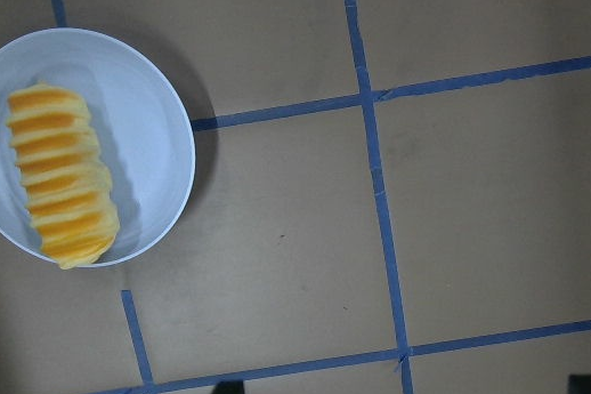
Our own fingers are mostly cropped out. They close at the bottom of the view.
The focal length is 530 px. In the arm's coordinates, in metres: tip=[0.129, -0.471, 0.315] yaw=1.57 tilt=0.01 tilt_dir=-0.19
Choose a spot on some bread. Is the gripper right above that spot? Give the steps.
Bread: at (66, 178)
Spot straight below the gripper: (378, 220)
Offset right in the image ≈ -0.252 m
Offset up in the image ≈ 0.048 m
Image right, in the arm's axes = (cos(yaw), sin(yaw)) = (cos(1.57), sin(1.57)) = (0.001, 1.000)
Image up, in the arm's axes = (-sin(yaw), cos(yaw)) = (-1.000, 0.001)
Move = offset right × image right + offset up × image up = -0.252 × (0.001, 1.000) + 0.048 × (-1.000, 0.001) = (-0.048, -0.252) m
Goal = tip + move = (0.129, -0.471) + (-0.048, -0.252) = (0.081, -0.723) m
Length of the move = √((-0.048)² + (-0.252)²) = 0.257 m
Lined up (within 0.02 m)? 0.257 ≥ 0.02, so no
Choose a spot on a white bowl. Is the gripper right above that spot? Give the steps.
White bowl: at (142, 125)
Spot straight below the gripper: (378, 220)
Offset right in the image ≈ -0.205 m
Offset up in the image ≈ 0.091 m
Image right, in the arm's axes = (cos(yaw), sin(yaw)) = (cos(1.57), sin(1.57)) = (0.001, 1.000)
Image up, in the arm's axes = (-sin(yaw), cos(yaw)) = (-1.000, 0.001)
Move = offset right × image right + offset up × image up = -0.205 × (0.001, 1.000) + 0.091 × (-1.000, 0.001) = (-0.091, -0.205) m
Goal = tip + move = (0.129, -0.471) + (-0.091, -0.205) = (0.038, -0.676) m
Length of the move = √((-0.091)² + (-0.205)²) = 0.224 m
Lined up (within 0.02 m)? 0.224 ≥ 0.02, so no
